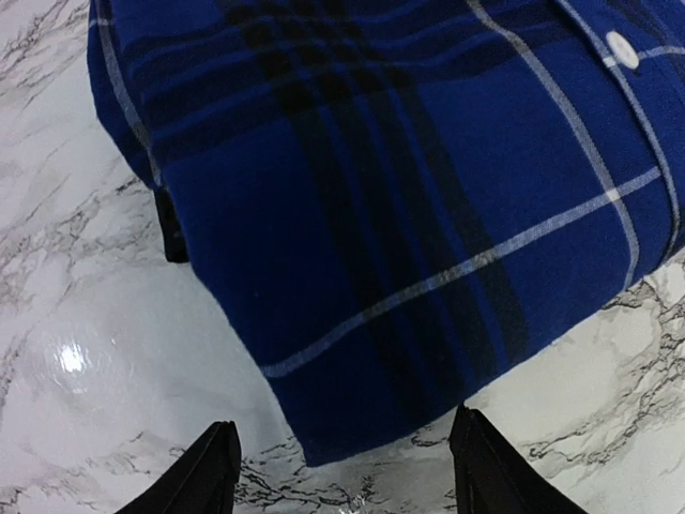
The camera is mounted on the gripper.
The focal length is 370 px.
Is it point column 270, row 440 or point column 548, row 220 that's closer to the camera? point column 548, row 220
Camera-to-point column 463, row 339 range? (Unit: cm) 7.4
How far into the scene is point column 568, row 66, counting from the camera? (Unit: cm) 7.4
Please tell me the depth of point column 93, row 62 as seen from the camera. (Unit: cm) 8.5
